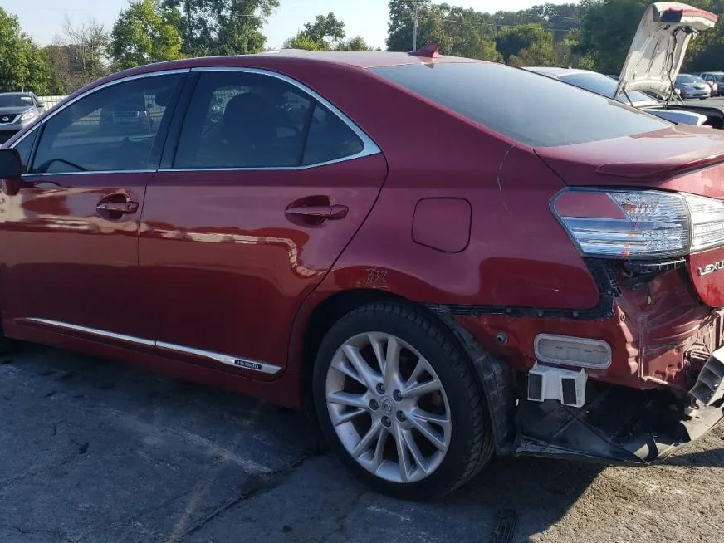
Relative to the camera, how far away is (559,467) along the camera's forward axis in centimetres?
351

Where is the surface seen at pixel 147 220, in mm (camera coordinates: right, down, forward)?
(-1026, -245, 3827)

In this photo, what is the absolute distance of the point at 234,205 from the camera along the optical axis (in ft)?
11.5

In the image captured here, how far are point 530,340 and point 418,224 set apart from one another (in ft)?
1.94

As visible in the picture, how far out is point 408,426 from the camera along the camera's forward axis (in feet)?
10.4

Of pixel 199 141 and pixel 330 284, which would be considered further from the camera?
pixel 199 141

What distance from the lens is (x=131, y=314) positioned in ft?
13.1

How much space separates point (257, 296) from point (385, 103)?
0.99 metres

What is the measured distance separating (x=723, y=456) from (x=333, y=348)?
178cm

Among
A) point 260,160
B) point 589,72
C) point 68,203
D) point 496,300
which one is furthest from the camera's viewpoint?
point 589,72

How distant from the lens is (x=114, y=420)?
410 cm

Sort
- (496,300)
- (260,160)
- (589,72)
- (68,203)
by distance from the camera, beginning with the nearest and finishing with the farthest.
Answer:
1. (496,300)
2. (260,160)
3. (68,203)
4. (589,72)

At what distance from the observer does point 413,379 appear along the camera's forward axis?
311 cm

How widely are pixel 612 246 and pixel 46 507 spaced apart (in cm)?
240

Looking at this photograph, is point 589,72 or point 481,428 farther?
point 589,72

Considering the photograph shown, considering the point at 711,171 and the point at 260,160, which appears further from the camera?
the point at 260,160

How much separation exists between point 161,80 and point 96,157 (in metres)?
0.56

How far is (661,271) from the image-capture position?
8.88ft

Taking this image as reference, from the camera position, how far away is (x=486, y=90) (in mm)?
3561

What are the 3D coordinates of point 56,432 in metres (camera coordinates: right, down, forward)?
(-1.49, 0.79, 3.95)

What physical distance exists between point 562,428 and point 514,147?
1.02 metres

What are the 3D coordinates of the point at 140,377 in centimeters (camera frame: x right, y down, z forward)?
(-129, 61, 471)

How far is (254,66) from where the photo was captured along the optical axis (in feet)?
12.2
